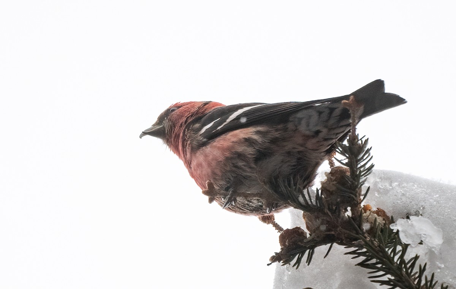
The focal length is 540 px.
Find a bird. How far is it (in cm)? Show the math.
Position in the image: (260, 143)
Opposite edges: (139, 136), (406, 101)
Span in pixels = sqrt((406 - 139)^2 + (136 - 101)^2) = 269 px
Physical span ≈ 15.6 cm
Depth = focal length * physical span / span in pixels = 540 * 15.6 / 269 = 31.3 cm
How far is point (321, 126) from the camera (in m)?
0.301
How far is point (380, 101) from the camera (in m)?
0.280
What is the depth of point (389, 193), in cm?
25.8
